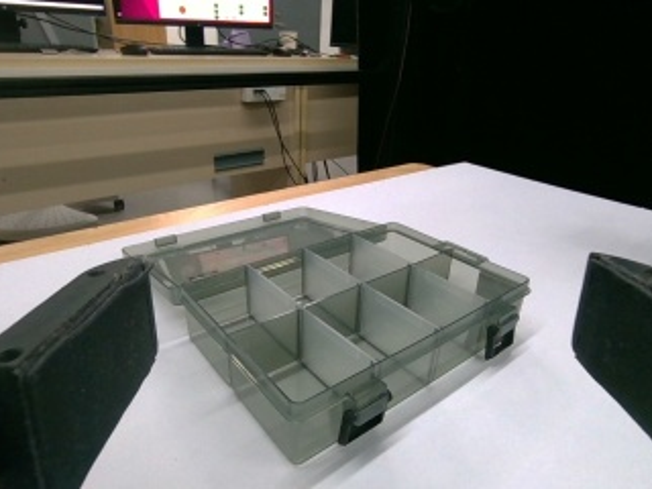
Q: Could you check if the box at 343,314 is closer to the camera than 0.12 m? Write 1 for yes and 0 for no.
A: 0
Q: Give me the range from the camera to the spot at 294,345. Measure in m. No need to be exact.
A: About 0.3 m
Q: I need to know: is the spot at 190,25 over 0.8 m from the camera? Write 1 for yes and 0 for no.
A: 1
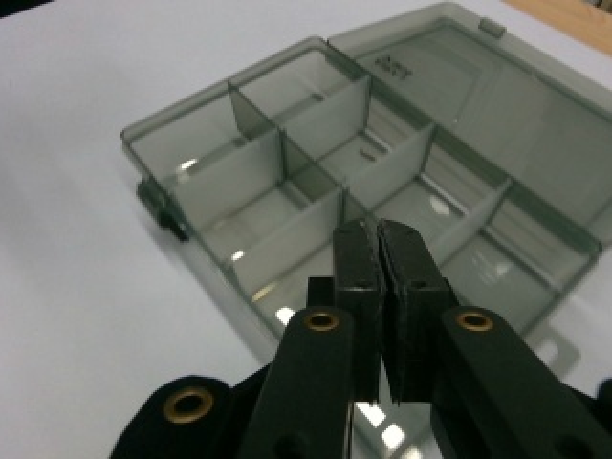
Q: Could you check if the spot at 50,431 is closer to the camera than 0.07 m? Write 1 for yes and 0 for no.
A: 0
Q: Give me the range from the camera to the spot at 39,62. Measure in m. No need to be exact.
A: About 0.3 m
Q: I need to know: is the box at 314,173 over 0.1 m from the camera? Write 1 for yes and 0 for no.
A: 1
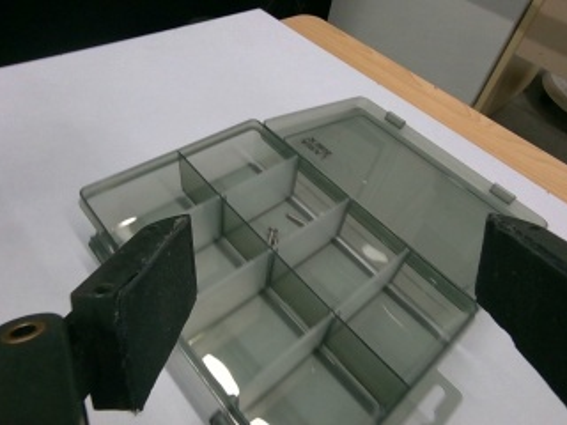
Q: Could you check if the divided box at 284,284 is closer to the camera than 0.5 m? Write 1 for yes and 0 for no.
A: 1
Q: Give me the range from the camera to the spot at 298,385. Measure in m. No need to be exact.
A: About 0.2 m
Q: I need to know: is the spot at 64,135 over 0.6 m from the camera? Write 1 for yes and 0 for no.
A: 0
